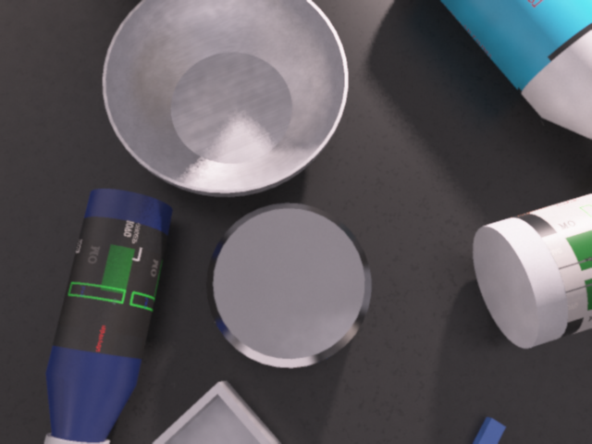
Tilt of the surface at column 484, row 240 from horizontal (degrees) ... 90 degrees
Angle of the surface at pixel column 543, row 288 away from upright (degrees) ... 79 degrees
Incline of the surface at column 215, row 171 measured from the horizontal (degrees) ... 33 degrees
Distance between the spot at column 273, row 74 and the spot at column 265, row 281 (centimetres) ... 14 cm
